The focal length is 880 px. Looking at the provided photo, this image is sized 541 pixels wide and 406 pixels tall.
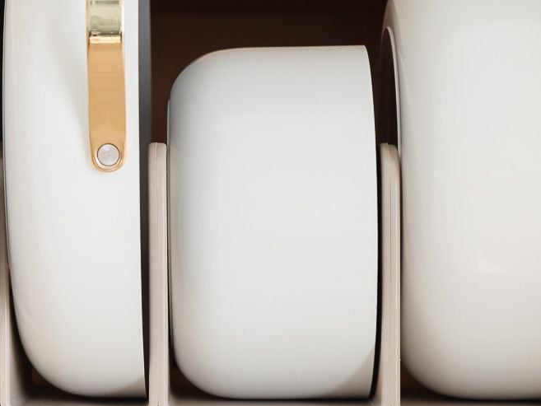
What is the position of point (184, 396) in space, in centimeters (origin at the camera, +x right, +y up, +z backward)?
(-6, -13, -61)

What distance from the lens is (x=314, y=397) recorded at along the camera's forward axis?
1.91 ft

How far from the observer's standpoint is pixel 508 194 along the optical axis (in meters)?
0.52

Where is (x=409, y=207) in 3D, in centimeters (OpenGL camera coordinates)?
(9, 0, -54)

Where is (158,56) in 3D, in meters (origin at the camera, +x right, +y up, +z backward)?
(-0.12, 0.15, -0.91)

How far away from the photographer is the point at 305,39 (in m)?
0.90

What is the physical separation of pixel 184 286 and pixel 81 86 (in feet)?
0.46

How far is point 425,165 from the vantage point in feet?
1.75

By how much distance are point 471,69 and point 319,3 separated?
1.09ft

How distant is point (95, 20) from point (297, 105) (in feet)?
0.44

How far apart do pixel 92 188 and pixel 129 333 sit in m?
0.09

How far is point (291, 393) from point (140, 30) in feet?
0.86

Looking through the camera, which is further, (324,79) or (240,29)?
(240,29)

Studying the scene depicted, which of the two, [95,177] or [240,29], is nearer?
[95,177]

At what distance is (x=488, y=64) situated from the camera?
52 centimetres

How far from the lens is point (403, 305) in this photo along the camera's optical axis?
0.56 metres

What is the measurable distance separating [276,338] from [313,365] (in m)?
0.03

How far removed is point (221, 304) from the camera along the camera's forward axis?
541mm

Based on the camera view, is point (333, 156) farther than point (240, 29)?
No

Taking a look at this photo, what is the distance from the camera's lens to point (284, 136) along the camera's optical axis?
1.76 feet

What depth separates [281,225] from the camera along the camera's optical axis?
20.8 inches
